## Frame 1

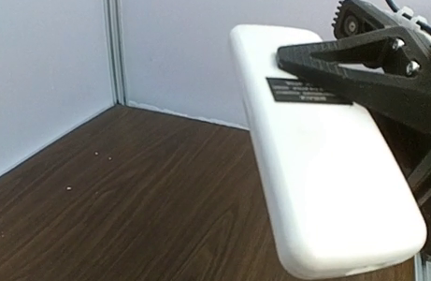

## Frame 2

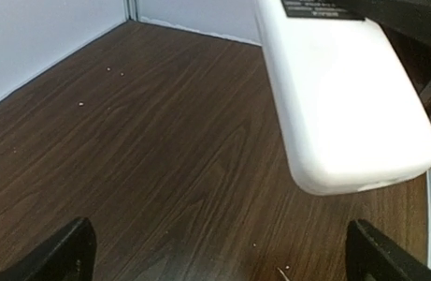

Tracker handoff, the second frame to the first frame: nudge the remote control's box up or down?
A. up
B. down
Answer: B
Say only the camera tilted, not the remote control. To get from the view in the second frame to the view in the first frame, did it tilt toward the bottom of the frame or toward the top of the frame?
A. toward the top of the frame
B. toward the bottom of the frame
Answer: A
